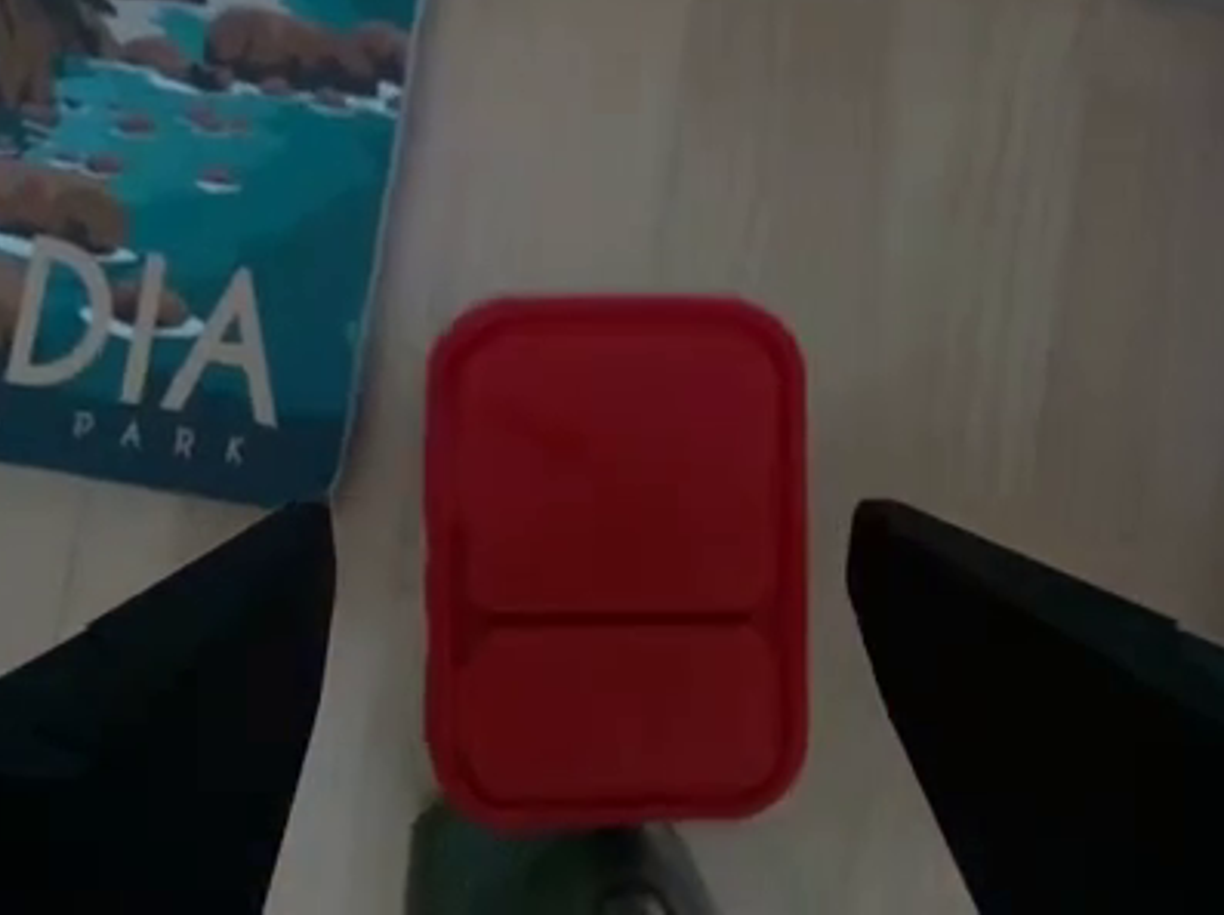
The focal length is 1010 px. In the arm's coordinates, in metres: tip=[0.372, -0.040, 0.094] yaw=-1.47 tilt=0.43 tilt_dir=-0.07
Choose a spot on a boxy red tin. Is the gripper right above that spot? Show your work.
Boxy red tin: pixel (618, 556)
Where the gripper would land: (582, 525)
Offset right in the image ≈ 0.004 m
Offset up in the image ≈ -0.003 m
Image right, in the arm's axes = (cos(yaw), sin(yaw)) = (cos(-1.47), sin(-1.47)) = (0.101, -0.995)
Image up, in the arm's axes = (-sin(yaw), cos(yaw)) = (0.995, 0.101)
Move = offset right * image right + offset up * image up = 0.004 * (0.101, -0.995) + (-0.003) * (0.995, 0.101) = (-0.003, -0.004) m
Target = tip + move = (0.372, -0.040) + (-0.003, -0.004) = (0.369, -0.044) m
Length of the move = sqrt((-0.003)^2 + (-0.004)^2) = 0.005 m
Lined up (within 0.02 m)? 0.005 < 0.02, so yes
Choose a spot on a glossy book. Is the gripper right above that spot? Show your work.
Glossy book: pixel (1, 146)
Where the gripper would land: (582, 525)
Offset right in the image ≈ -0.100 m
Offset up in the image ≈ 0.065 m
Image right, in the arm's axes = (cos(yaw), sin(yaw)) = (cos(-1.47), sin(-1.47)) = (0.101, -0.995)
Image up, in the arm's axes = (-sin(yaw), cos(yaw)) = (0.995, 0.101)
Move = offset right * image right + offset up * image up = -0.100 * (0.101, -0.995) + 0.065 * (0.995, 0.101) = (0.055, 0.106) m
Target = tip + move = (0.372, -0.040) + (0.055, 0.106) = (0.427, 0.066) m
Length of the move = sqrt(0.055^2 + 0.106^2) = 0.119 m
Lined up (within 0.02 m)? 0.119 >= 0.02, so no
